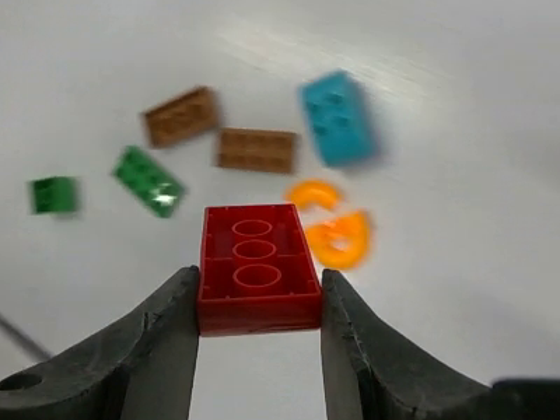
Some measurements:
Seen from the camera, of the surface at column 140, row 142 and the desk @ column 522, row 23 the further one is the surface at column 140, row 142.
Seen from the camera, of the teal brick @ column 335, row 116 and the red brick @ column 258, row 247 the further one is the teal brick.
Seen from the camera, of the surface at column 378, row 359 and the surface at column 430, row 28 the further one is the surface at column 430, row 28.
